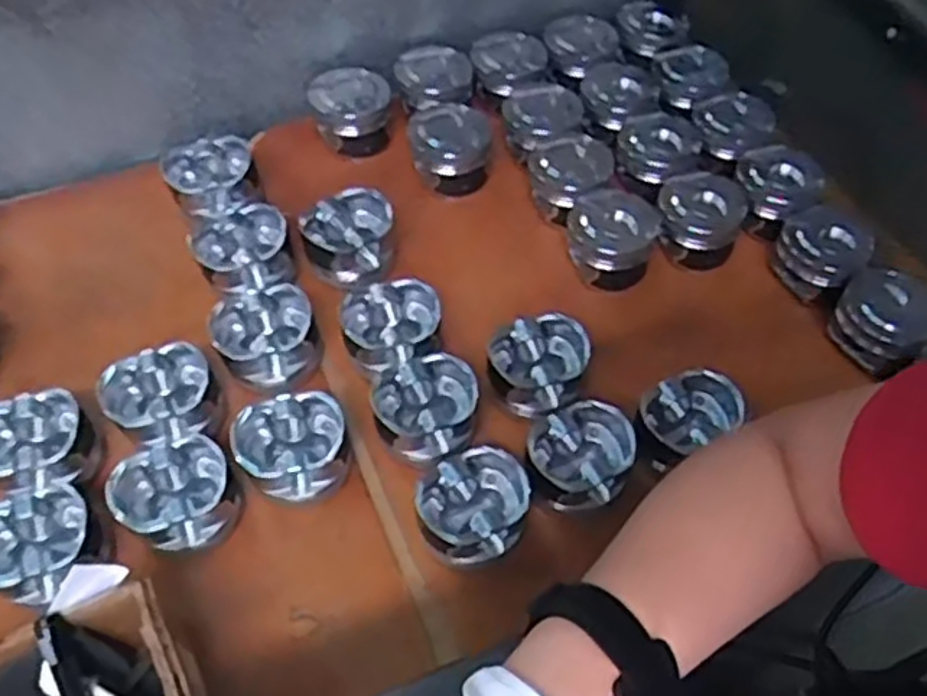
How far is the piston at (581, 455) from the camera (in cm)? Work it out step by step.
Edge pixels: (581, 399), (581, 510)
Actual span: about 8.9 cm
Span in the image = 510 - 399 = 111 px
Focal length: about 830 px
Depth = focal length * actual span / span in the image = 830 * 8.9 / 111 = 66.5 cm
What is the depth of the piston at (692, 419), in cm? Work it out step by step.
Edge pixels: (647, 432), (735, 384)
Actual span: about 8.4 cm
Span in the image = sqrt((735 - 647)^2 + (432 - 384)^2) = 100 px
Depth = focal length * actual span / span in the image = 830 * 8.4 / 100 = 69.7 cm
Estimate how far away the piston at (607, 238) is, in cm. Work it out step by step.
Edge pixels: (613, 188), (613, 290)
Actual span: about 9.8 cm
Span in the image = 290 - 188 = 102 px
Depth = focal length * actual span / span in the image = 830 * 9.8 / 102 = 79.7 cm
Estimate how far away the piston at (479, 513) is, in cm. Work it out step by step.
Edge pixels: (473, 447), (473, 566)
Actual span: about 9.2 cm
Span in the image = 566 - 447 = 119 px
Depth = focal length * actual span / span in the image = 830 * 9.2 / 119 = 64.2 cm
